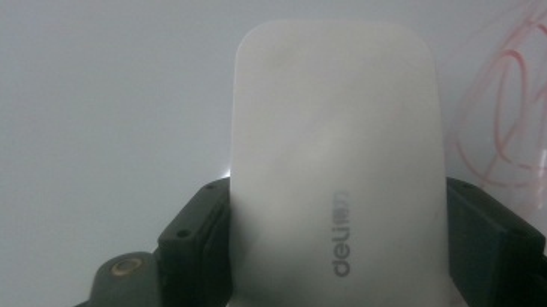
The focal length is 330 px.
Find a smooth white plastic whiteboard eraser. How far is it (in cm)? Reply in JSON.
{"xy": [338, 241], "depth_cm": 8.6}
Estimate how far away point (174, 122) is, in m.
0.119
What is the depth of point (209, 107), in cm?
12.0
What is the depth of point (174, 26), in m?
0.124
